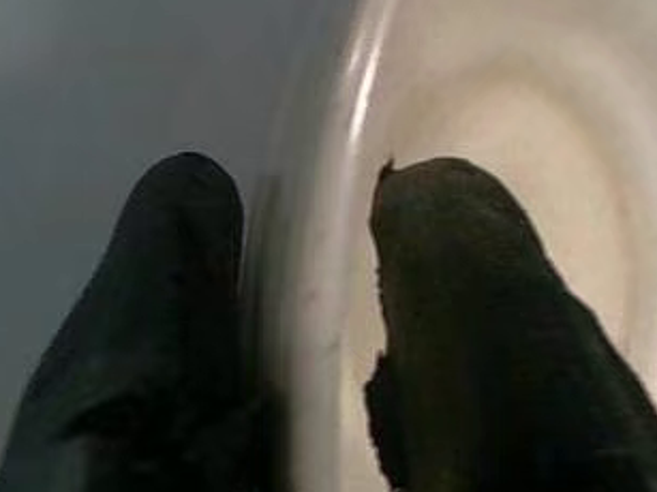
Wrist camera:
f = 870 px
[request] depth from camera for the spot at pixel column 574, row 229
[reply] About 16.2 cm
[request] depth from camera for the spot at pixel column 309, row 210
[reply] About 7.0 cm
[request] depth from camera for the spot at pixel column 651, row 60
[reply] About 15.3 cm
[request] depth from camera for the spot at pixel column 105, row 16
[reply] About 12.2 cm
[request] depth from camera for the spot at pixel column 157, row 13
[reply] About 12.6 cm
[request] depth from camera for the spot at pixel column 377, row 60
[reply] About 7.0 cm
